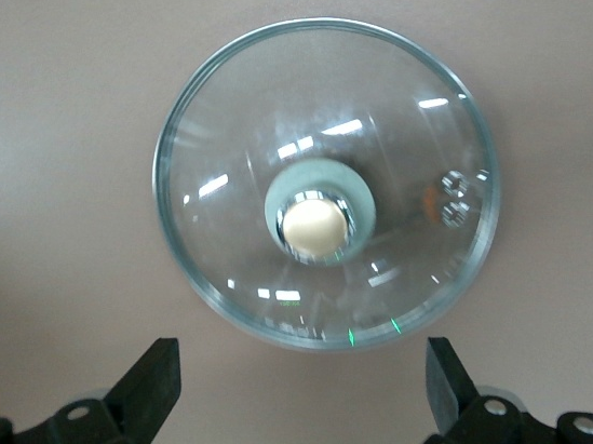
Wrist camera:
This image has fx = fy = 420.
### need width of the tan knob at 314,227
Answer in a sentence.
I'd put it at 3.8 centimetres.

### What's the distance to the tan knob at 314,227 from the camera position? Tell me briefly.
Roughly 24.3 centimetres.

